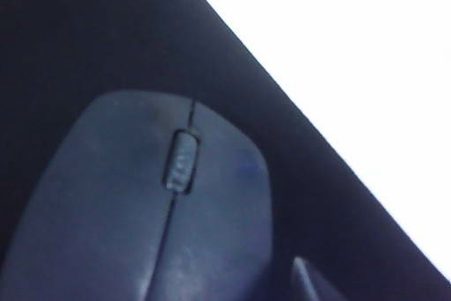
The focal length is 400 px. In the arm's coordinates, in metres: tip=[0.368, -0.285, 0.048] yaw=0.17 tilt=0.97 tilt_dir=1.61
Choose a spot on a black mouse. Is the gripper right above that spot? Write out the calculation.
Black mouse: pixel (143, 219)
Going straight down, the gripper lands at: (138, 265)
Error right in the image ≈ 0.001 m
Error up in the image ≈ 0.010 m
Image right, in the arm's axes = (cos(yaw), sin(yaw)) = (cos(0.17), sin(0.17)) = (0.986, 0.169)
Image up, in the arm's axes = (-sin(yaw), cos(yaw)) = (-0.169, 0.986)
Move = error right × image right + error up × image up = 0.001 × (0.986, 0.169) + 0.010 × (-0.169, 0.986) = (-0.001, 0.010) m
Goal = tip + move = (0.368, -0.285) + (-0.001, 0.010) = (0.367, -0.275) m
Length of the move = √((-0.001)² + 0.010²) = 0.010 m
Lined up (within 0.02 m)? 0.010 < 0.02, so yes
